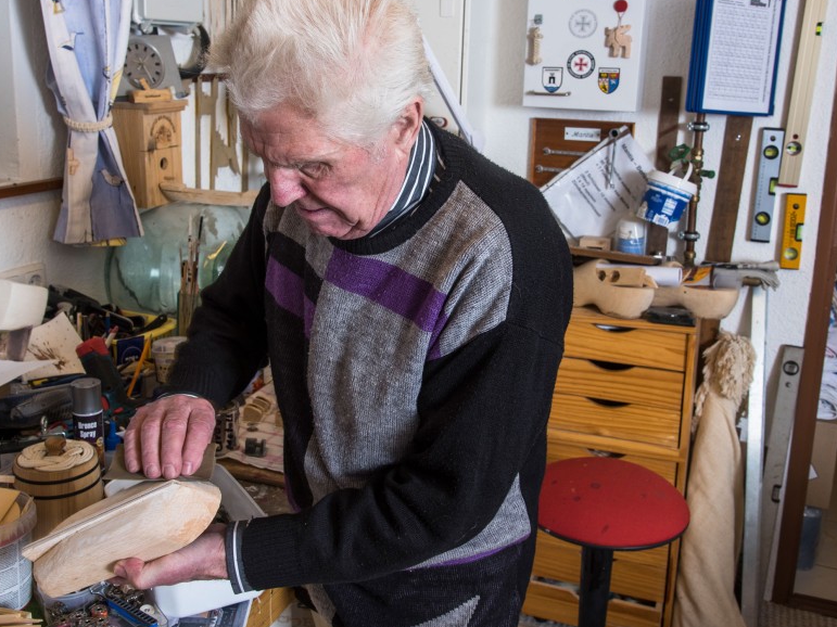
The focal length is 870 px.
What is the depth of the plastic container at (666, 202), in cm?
238.7
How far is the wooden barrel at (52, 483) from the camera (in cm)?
114.9
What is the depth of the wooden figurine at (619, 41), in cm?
238.3
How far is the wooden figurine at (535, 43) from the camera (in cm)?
247.7
